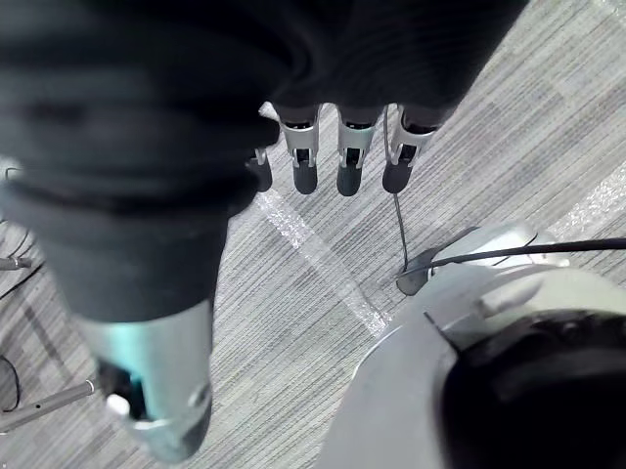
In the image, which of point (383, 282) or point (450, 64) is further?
point (383, 282)

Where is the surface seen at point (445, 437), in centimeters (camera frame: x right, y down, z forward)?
(5.4, 7.4, 11.3)

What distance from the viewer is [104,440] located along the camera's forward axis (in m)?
0.77

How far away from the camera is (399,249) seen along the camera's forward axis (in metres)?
0.58

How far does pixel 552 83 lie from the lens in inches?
20.44

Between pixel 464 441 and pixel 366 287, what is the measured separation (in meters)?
0.49

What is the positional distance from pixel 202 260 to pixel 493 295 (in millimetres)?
164

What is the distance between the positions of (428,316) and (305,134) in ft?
0.43

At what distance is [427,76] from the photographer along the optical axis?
7.1 cm

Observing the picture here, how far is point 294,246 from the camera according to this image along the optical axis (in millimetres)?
638

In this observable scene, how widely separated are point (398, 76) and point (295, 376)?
0.65 meters

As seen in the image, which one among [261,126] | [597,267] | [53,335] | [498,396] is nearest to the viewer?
[261,126]

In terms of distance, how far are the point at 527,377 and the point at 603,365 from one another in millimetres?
25

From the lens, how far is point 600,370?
4.03 inches

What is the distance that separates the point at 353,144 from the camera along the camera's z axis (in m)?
0.14

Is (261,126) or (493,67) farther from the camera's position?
(493,67)

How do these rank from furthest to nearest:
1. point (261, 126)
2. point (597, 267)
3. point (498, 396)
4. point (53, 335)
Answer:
point (53, 335), point (597, 267), point (498, 396), point (261, 126)

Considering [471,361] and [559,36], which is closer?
[471,361]

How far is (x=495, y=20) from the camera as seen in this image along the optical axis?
58 millimetres

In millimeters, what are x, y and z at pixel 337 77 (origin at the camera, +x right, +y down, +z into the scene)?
(8, -38, 68)

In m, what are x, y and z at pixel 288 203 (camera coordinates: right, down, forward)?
(-0.036, -0.091, 0.643)

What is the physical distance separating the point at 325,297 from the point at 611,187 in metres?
0.54

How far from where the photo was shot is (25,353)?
2.731 ft
